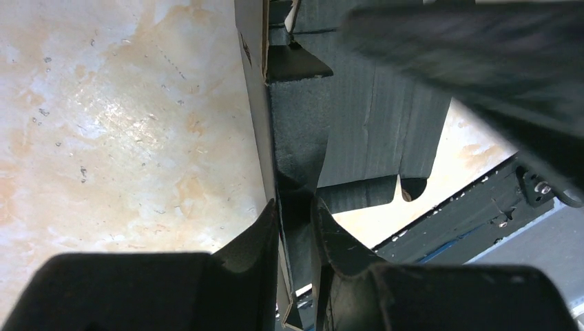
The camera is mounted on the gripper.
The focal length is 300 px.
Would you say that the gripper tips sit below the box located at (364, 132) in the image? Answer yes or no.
Yes
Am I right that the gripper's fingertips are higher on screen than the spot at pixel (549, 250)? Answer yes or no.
Yes
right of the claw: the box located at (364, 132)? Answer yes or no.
Yes
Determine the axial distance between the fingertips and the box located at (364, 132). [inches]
2.6
